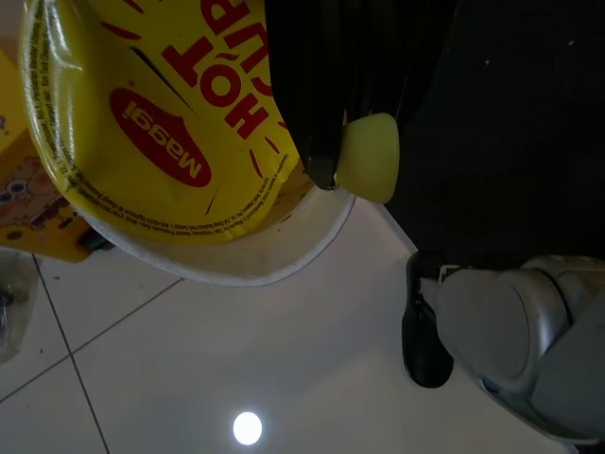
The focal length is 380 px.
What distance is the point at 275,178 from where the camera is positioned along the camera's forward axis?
14.2 cm

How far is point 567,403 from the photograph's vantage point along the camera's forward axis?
20.0cm

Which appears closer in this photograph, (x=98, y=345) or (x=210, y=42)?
(x=210, y=42)

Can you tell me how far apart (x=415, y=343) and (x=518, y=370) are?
0.325 m

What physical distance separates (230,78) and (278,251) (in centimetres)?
6.2

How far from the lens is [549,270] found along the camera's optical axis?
24.0 centimetres

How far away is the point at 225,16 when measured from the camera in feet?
0.393

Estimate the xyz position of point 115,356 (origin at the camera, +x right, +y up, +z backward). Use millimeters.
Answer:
(-306, -201, -609)

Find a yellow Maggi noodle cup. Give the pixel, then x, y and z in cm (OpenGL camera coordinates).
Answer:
(162, 141), at (-4.4, 2.9, -11.8)

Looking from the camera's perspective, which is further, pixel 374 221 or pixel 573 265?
pixel 374 221

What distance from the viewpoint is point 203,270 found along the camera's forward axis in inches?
4.74

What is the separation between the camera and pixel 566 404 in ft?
0.658

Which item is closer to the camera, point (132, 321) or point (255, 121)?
point (255, 121)

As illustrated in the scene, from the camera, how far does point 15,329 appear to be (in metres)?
0.636

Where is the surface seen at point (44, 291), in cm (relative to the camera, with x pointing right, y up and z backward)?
(-45.2, -10.2, -65.0)

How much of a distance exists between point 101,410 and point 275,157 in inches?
24.61

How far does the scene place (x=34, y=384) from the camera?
1.999 ft

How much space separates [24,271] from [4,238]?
20.5 cm
